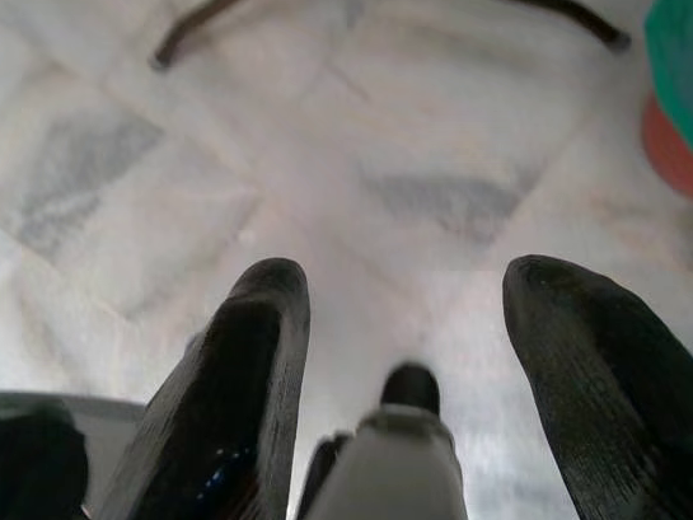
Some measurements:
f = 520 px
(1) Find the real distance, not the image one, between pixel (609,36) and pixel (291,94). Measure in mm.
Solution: approx 416 millimetres
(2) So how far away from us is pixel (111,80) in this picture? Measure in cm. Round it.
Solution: That's 78 centimetres.
